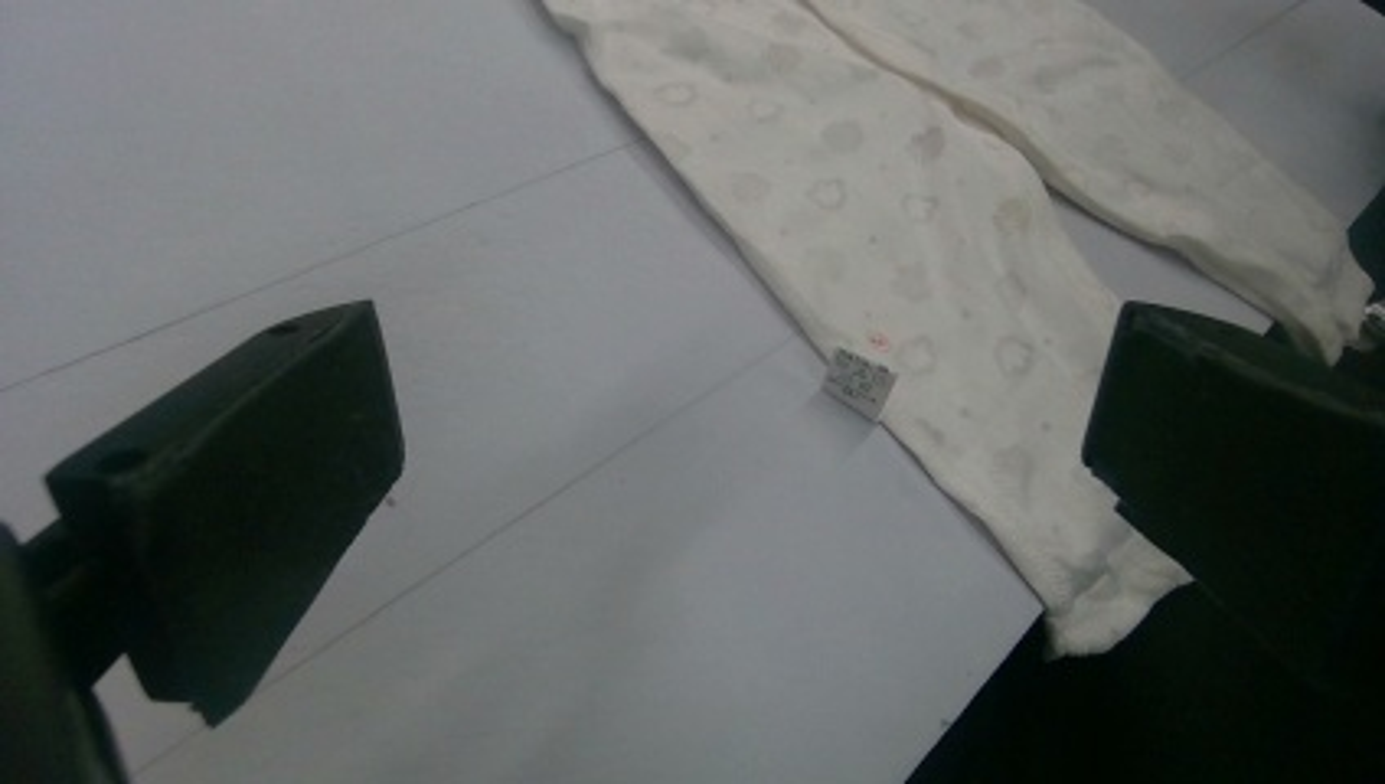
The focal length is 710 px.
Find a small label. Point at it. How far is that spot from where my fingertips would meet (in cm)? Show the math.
Where the fingertips would meet: pixel (723, 361), depth: about 10.8 cm
Small label: pixel (863, 380), depth: about 20.6 cm
Forward = object depth - fingertip depth = 20.6 - 10.8 = 9.8 cm
Right of the fingertips: about 4.5 cm
Down from the fingertips: about 0.1 cm
Distance = sqrt(forward^2 + right^2 + down^2) = sqrt(9.8^2 + 4.5^2 + 0.1^2) = 10.8 cm
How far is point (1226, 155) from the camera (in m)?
0.339
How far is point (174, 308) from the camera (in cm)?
18.1
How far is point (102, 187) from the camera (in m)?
0.192
